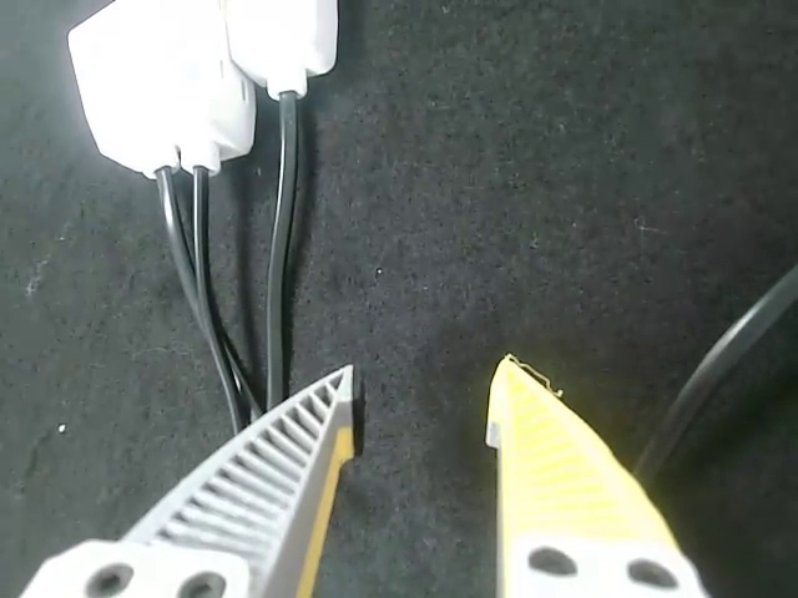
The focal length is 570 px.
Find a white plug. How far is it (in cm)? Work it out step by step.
Position in the image: (283, 40)
Endpoints: (231, 49), (336, 49)
Span in pixels = 336 - 231 = 105 px
Physical span ≈ 3.0 cm
Distance = focal length × physical span / span in pixels = 570 × 3.0 / 105 = 16.3 cm
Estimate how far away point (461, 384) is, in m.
0.147
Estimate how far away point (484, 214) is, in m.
0.153
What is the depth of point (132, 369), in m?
0.182
